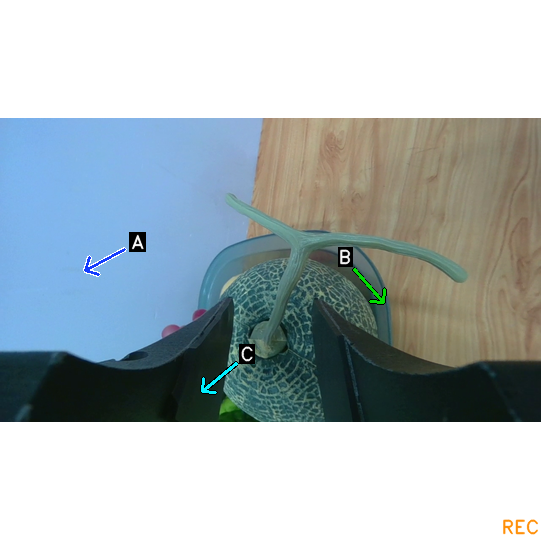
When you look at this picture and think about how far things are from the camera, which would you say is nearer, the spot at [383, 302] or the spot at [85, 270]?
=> spot at [383, 302]
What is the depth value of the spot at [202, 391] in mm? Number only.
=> 85
